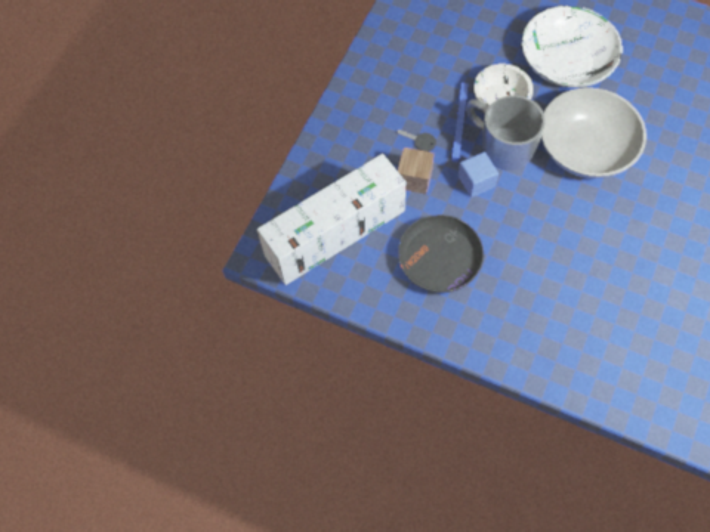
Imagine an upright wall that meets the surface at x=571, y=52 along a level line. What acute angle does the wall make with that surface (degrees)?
90
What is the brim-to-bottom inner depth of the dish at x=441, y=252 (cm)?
1.5
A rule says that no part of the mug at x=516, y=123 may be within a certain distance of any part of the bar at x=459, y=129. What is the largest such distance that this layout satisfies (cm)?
1.2
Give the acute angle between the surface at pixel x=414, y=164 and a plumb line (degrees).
90
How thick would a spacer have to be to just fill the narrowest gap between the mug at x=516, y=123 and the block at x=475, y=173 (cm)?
0.7
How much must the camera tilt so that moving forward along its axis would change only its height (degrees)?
25
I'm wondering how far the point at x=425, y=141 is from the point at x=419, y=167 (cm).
7.1
